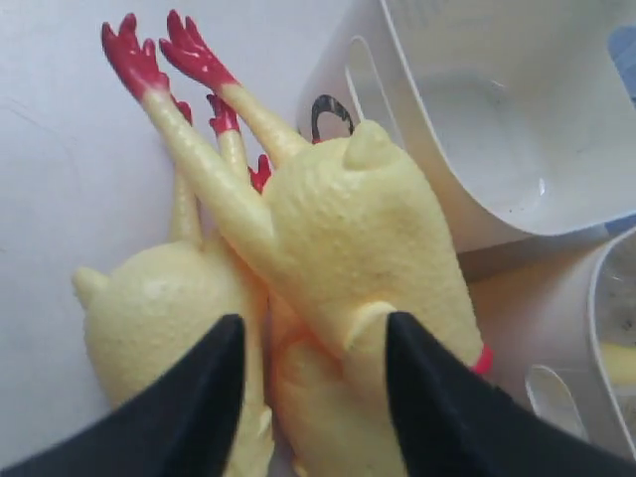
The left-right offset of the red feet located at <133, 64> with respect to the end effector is 7.9 cm left.
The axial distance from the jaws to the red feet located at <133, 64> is 12.8 cm.
